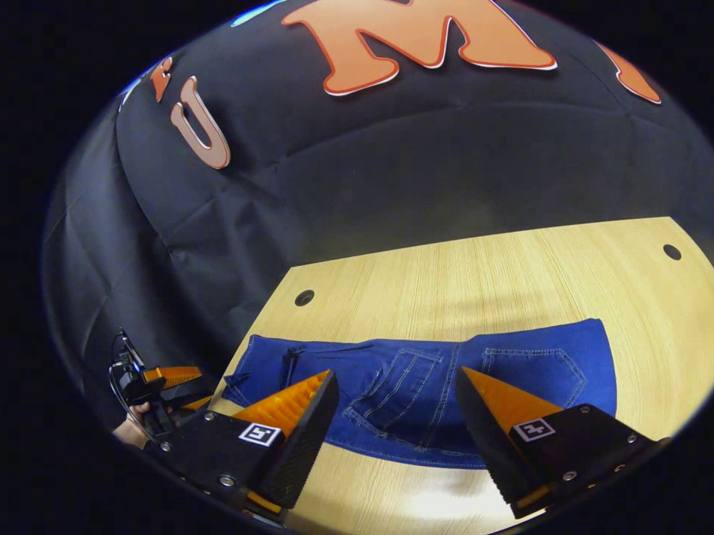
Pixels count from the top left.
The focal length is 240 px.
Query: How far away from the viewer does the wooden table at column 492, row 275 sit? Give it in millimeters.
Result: Looks like 356 millimeters.
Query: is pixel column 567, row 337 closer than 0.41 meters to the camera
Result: yes
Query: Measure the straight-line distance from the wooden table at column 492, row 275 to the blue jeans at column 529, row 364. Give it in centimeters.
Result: Approximately 21.1 centimeters.
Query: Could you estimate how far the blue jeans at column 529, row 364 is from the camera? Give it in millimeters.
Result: The camera is 179 millimeters from the blue jeans at column 529, row 364.
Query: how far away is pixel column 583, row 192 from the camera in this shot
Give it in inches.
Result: Depth: 10.3 inches.
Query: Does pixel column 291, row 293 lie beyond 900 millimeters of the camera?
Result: no
